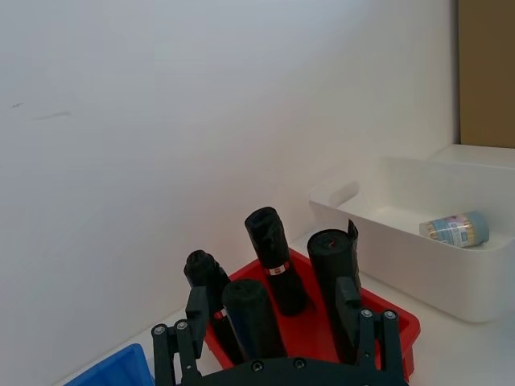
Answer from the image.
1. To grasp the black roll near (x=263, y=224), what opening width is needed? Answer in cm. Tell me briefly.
The physical width of the black roll near (x=263, y=224) comes out to 3.8 cm.
